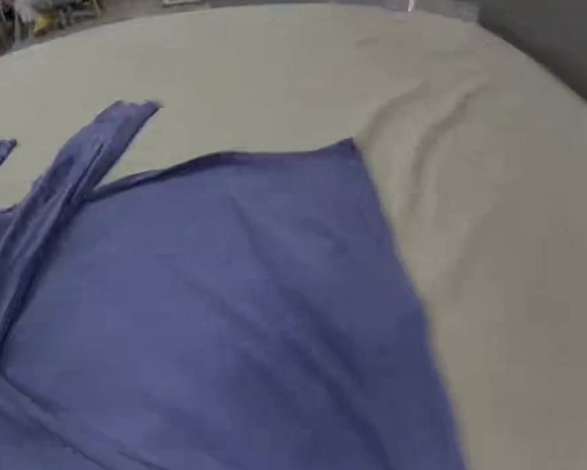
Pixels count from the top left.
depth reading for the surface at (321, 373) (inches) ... 9.6
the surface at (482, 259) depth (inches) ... 13.0
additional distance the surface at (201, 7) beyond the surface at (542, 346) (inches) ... 127.9
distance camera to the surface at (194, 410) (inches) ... 8.6
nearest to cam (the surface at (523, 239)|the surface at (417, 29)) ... surface at (523, 239)
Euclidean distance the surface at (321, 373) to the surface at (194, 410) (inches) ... 3.5
